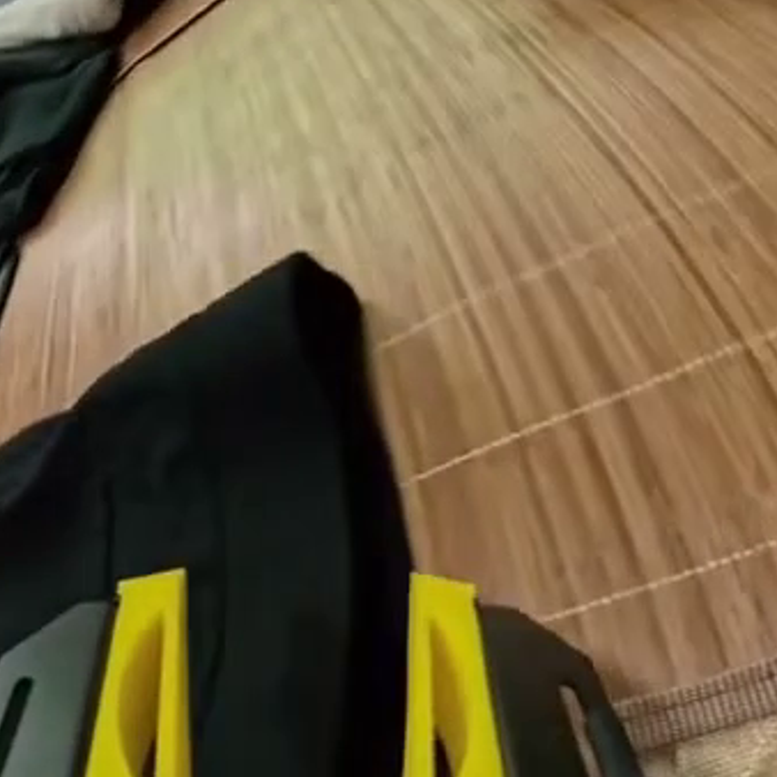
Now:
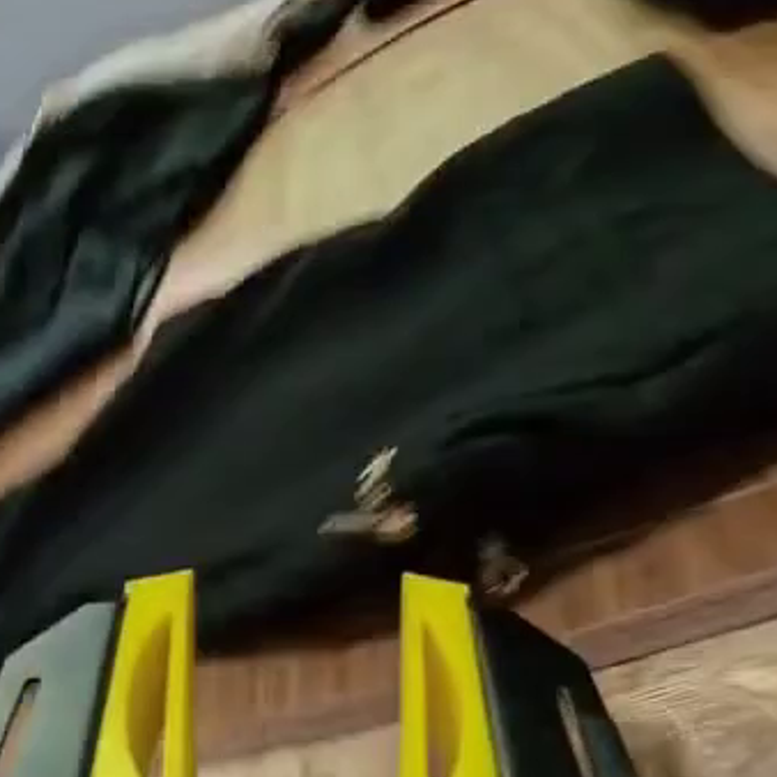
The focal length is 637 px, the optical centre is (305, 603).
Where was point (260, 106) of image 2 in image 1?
[103, 73]
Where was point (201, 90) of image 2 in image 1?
[41, 56]
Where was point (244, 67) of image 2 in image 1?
[86, 27]
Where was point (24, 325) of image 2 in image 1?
out of view
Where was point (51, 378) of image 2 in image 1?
out of view
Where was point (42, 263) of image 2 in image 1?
out of view
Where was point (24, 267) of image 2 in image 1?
out of view
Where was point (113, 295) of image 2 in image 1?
out of view
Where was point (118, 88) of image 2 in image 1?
out of view
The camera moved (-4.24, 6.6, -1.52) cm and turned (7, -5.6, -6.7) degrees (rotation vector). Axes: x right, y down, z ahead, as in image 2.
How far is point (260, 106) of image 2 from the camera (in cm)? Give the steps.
Same point in image 1: (103, 73)
Lens distortion: too large to triangulate
Estimated depth: about 65.8 cm
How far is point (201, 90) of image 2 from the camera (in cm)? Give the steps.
Same point in image 1: (41, 56)
Lens distortion: too large to triangulate
Estimated depth: about 66.2 cm
